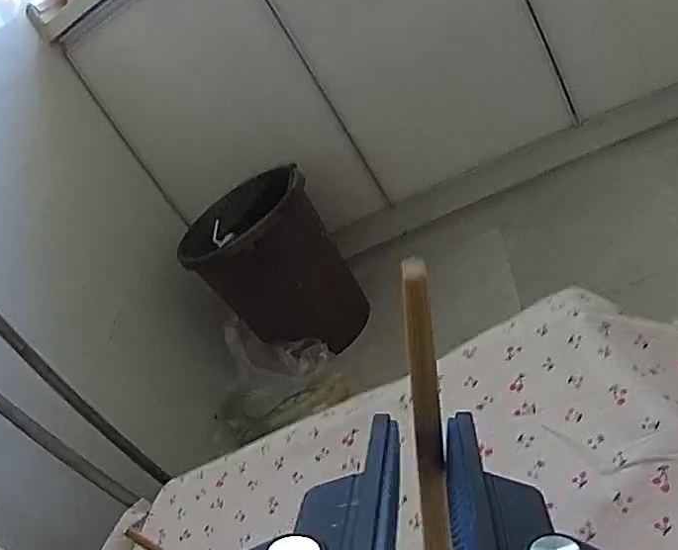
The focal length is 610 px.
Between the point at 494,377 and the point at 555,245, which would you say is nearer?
the point at 494,377

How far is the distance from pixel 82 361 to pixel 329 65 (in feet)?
2.127

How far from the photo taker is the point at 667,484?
325 millimetres

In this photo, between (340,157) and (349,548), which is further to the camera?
(340,157)

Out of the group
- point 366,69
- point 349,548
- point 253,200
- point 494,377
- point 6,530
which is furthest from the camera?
point 253,200

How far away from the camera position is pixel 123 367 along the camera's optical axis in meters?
0.935

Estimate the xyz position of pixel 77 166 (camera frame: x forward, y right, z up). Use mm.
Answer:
(1012, -471, 192)

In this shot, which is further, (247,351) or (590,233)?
(247,351)

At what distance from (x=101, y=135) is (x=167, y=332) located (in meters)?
0.405

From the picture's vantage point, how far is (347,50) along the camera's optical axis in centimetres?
103.2

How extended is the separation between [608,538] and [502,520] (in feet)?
0.982

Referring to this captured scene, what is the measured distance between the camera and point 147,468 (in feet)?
2.586

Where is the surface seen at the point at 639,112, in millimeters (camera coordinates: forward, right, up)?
(1050, 574, 321)

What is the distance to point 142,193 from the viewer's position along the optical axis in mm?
1160

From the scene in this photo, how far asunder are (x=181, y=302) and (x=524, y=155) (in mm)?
716

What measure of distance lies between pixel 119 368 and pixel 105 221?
0.274 meters

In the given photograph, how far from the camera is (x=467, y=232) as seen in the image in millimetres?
1170

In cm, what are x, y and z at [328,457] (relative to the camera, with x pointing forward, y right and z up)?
(51.0, -1.2, -15.6)

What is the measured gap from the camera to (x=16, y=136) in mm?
888

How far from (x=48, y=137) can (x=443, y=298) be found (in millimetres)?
754

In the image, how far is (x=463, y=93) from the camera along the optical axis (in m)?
1.063

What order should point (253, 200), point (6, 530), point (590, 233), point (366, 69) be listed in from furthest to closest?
point (253, 200) > point (366, 69) > point (590, 233) > point (6, 530)

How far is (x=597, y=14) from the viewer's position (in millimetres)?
943
